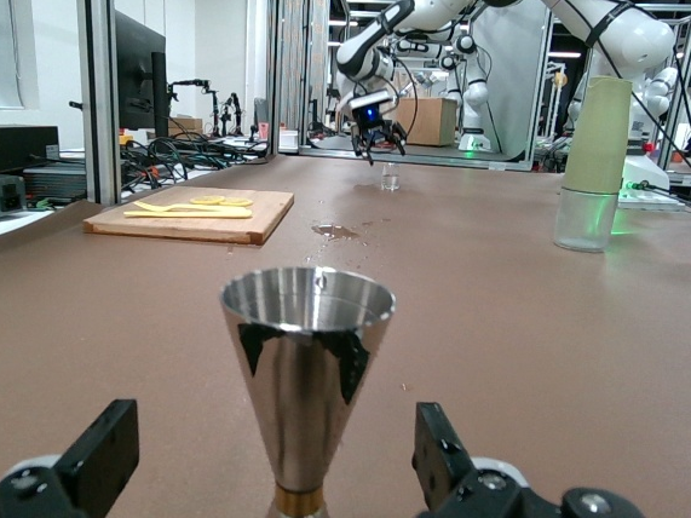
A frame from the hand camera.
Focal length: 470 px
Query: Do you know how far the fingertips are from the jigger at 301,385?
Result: Approximately 57 mm.
